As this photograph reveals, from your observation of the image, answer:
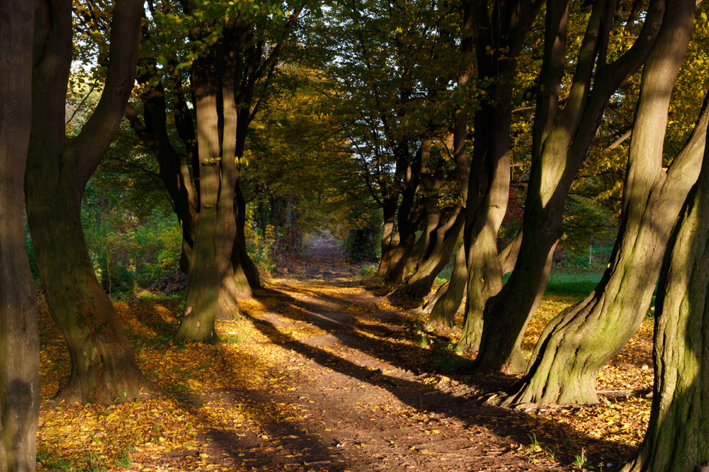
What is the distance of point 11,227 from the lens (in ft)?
14.3

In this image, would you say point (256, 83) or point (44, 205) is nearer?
point (44, 205)

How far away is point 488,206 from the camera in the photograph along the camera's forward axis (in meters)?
10.0

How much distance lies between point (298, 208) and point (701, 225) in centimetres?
3130

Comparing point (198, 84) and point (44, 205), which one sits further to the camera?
point (198, 84)

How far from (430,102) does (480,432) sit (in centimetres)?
680

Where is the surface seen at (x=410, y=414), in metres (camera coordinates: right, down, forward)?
(0.69, 2.18, 7.06)

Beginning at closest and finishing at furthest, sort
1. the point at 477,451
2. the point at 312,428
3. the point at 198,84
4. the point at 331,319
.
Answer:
the point at 477,451
the point at 312,428
the point at 198,84
the point at 331,319

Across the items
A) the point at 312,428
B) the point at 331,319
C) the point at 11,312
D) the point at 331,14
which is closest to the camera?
the point at 11,312

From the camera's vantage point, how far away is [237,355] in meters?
10.5

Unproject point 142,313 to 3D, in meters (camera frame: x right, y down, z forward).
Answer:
(-5.00, 1.83, 13.75)

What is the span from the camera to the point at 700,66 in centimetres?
1171

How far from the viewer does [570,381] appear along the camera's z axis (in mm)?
6534

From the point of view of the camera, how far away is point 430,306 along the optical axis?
51.6 ft

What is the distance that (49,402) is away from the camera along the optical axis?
6801mm

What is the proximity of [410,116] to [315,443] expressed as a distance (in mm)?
6411

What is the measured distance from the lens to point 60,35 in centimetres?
615

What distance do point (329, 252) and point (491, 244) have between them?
4077 centimetres

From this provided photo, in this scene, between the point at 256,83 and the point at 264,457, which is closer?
the point at 264,457

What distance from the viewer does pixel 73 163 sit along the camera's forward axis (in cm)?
651

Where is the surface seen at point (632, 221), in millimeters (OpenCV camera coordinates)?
(2807, -147, 5859)

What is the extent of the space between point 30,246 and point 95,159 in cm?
1541

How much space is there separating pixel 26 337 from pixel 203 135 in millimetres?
7411
